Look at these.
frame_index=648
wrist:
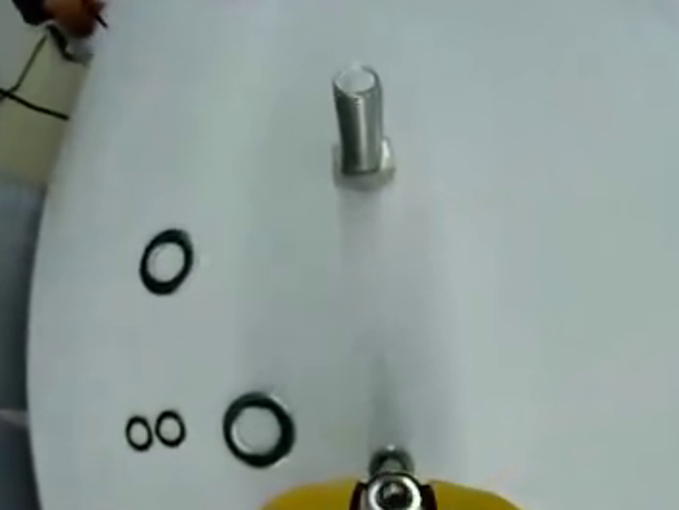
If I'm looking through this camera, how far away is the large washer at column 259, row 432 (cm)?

17.3

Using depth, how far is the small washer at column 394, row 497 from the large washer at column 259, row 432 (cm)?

8.1

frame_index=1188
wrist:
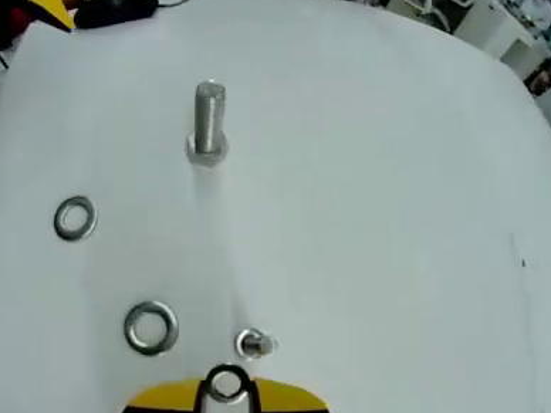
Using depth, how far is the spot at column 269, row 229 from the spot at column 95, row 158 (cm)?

15.0

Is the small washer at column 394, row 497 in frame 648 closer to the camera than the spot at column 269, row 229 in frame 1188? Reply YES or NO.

YES.

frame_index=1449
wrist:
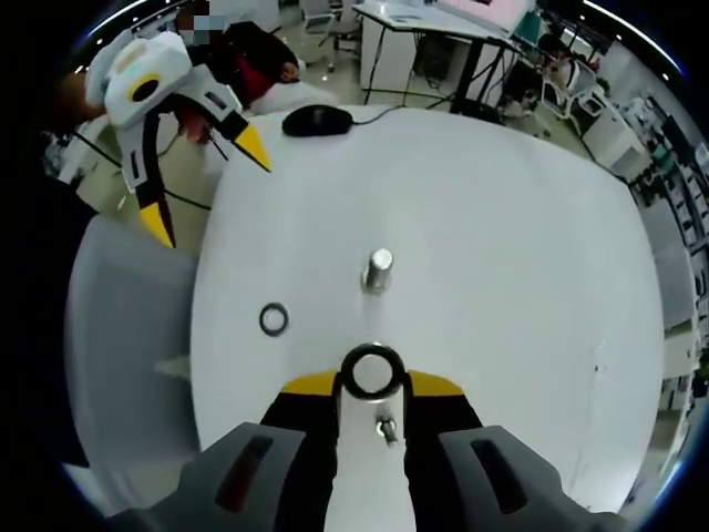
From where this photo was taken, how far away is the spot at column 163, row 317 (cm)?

20.4

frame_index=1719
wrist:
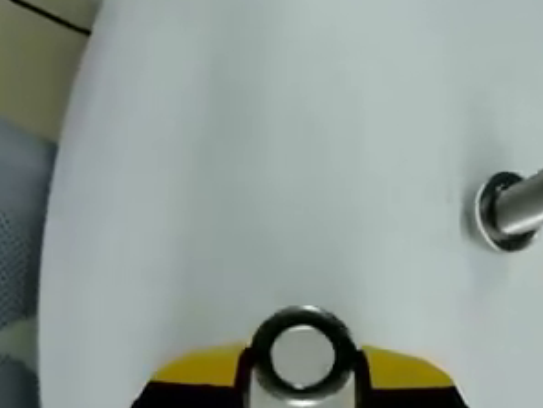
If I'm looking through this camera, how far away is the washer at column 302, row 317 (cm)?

13.0

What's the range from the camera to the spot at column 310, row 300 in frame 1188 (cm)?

20.2

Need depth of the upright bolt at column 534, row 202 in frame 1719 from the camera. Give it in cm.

11.3

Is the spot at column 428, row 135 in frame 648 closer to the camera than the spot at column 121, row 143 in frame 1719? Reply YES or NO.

NO.

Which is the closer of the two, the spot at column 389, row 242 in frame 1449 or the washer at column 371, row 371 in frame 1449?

washer at column 371, row 371 in frame 1449

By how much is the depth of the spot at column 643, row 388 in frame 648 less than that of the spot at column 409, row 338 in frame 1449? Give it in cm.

7.3

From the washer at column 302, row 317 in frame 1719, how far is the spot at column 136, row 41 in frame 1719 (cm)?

17.5

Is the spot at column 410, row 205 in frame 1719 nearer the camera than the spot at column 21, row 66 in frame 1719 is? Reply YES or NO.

YES.

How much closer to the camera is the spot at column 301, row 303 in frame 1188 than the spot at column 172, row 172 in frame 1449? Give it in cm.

85.6

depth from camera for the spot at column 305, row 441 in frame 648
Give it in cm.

17.0

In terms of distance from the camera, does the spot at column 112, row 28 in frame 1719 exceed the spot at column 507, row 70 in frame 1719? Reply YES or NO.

YES.

